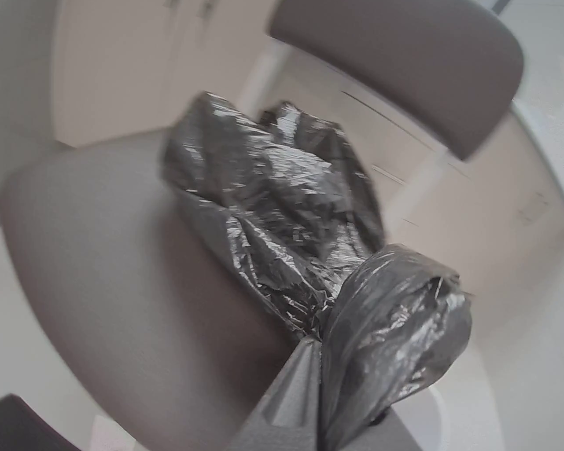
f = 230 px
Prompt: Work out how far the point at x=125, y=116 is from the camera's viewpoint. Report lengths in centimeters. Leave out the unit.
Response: 50.8

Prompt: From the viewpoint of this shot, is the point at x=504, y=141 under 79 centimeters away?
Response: Yes

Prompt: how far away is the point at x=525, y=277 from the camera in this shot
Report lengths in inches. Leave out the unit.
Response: 28.6

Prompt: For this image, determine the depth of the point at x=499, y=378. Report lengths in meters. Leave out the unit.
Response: 0.666

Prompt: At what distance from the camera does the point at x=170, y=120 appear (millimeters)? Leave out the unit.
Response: 510

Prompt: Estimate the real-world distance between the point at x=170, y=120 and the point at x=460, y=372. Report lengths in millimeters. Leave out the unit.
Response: 1430

